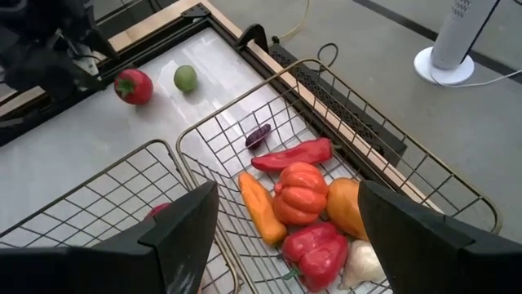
lateral move to align with the carrot: 2 mm left
lateral correction for the red pepper at (314, 246): right
wrist image vertical delta from the tool axis to the red pepper at (314, 246): 157 mm down
forward reach from the jaw tips to the carrot: 200 mm
the red pepper at (314, 246) along-axis distance ahead of gripper: 153 mm
